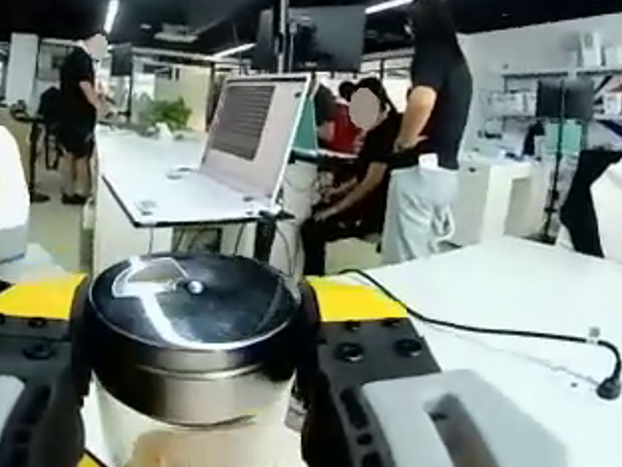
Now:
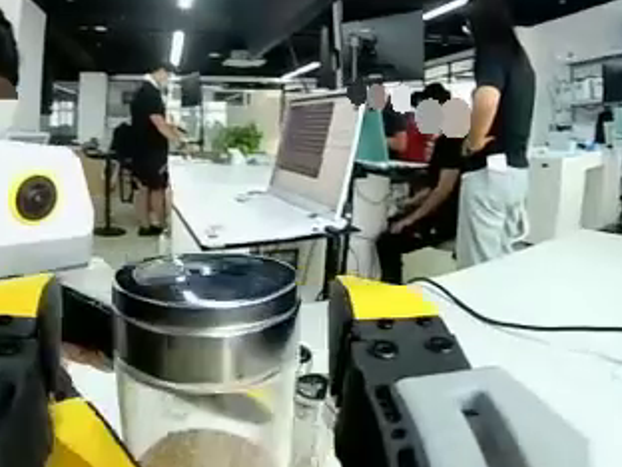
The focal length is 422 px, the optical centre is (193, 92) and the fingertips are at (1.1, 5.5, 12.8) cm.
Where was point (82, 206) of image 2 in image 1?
[19, 196]
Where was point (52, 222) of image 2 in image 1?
out of view
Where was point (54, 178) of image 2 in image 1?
out of view
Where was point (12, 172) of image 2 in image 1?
out of view
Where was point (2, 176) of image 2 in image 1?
out of view
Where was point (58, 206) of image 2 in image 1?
out of view
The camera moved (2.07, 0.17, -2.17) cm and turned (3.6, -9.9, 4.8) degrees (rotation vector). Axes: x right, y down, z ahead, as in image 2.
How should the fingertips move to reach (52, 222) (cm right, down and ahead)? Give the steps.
In image 1: out of view, so can't triangulate
Depth by eye ≈ 18.2 cm
Right of the camera ≈ -6.5 cm
Down from the camera ≈ 6.0 cm
Offset = (right, down, depth) - fingertips = (-6.5, 6.0, 18.2) - (1.1, 5.5, 12.8) = (-7.6, 0.5, 5.4) cm
Between the fingers? no
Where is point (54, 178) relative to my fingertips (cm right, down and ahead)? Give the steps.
In image 1: out of view, so can't triangulate
Depth by eye ≈ 18.3 cm
Right of the camera ≈ -6.4 cm
Down from the camera ≈ 3.9 cm
Offset = (right, down, depth) - fingertips = (-6.4, 3.9, 18.3) - (1.1, 5.5, 12.8) = (-7.5, -1.6, 5.5) cm
Between the fingers? no
